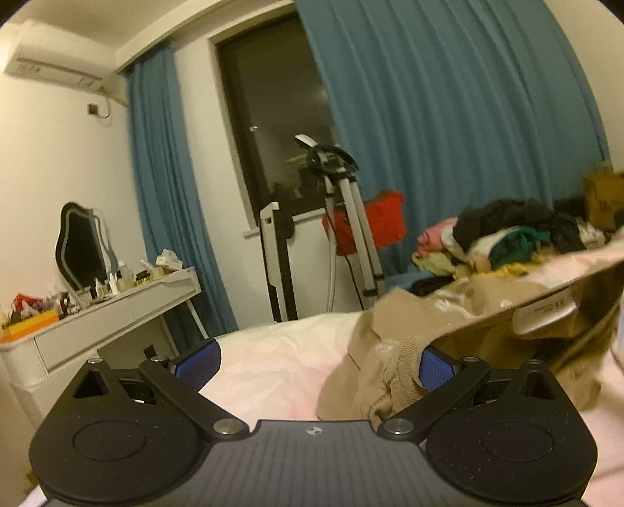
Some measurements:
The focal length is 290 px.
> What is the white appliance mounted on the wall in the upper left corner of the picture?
An air conditioner
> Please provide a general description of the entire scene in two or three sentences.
The photograph shows a lived-in room with white walls and blue curtains on either side of a dark window. A white table with a mirror and assorted small items stands on the left, while a heap of clothes lies on the right. A black gripper is visible in the foreground, close to a brown garment.
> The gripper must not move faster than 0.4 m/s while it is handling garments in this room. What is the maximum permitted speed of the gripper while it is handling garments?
The maximum permitted speed is 0.4 m/s.
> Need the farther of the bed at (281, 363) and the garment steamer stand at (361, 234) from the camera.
The garment steamer stand, I'd say.
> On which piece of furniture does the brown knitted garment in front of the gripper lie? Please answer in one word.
Bed
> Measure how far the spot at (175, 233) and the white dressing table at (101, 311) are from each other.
82.5 cm or so.
